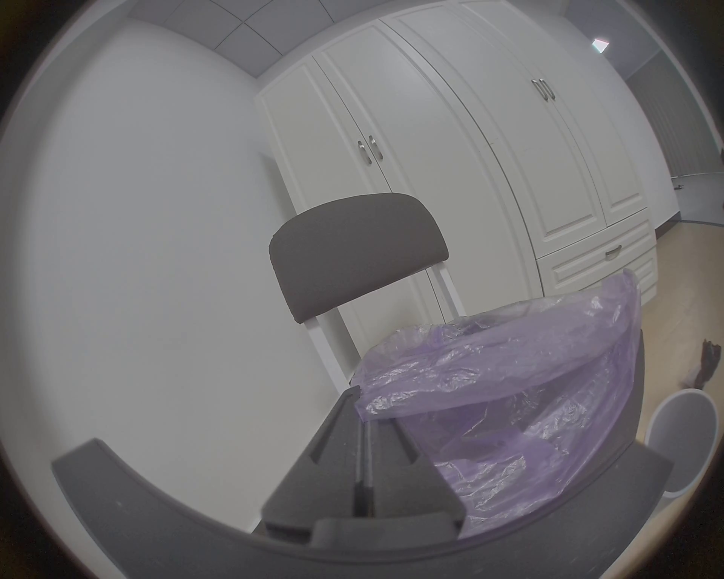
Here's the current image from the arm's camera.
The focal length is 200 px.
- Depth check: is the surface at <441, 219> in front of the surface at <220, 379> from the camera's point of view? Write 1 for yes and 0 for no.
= 0
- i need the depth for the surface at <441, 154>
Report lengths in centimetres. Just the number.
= 57
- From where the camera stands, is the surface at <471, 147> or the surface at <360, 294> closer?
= surface at <360, 294>
